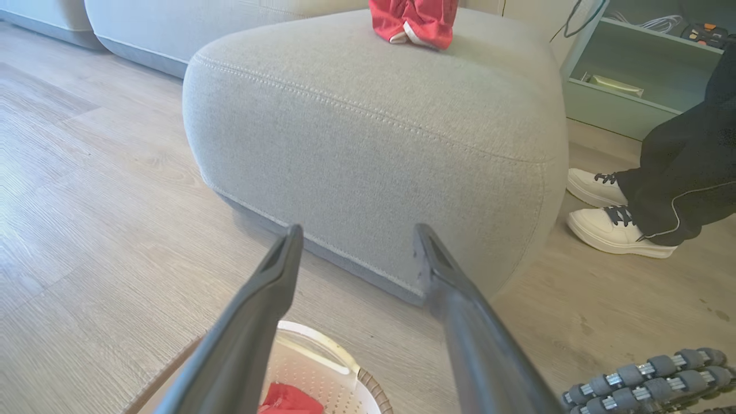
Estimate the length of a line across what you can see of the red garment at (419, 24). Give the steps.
Physical size ≈ 11.5 cm
Edges: (372, 24), (452, 24)
Apparent size = 452 − 372 = 80 px
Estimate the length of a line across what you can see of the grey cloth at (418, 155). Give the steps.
Physical size ≈ 53.7 cm
Edges: (196, 158), (567, 154)
Apparent size = √((567 − 196)² + (158 − 154)²) = 371 px
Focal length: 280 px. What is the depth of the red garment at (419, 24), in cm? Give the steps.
Depth = focal length × physical size / apparent size = 280 × 11.5 / 80 = 40.2 cm
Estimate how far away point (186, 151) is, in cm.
75.9
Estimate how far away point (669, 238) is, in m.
0.630
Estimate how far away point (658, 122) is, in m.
1.173
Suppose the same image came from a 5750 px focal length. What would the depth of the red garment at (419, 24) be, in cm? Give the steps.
Depth = focal length × physical size / apparent size = 5750 × 11.5 / 80 = 826.6 cm
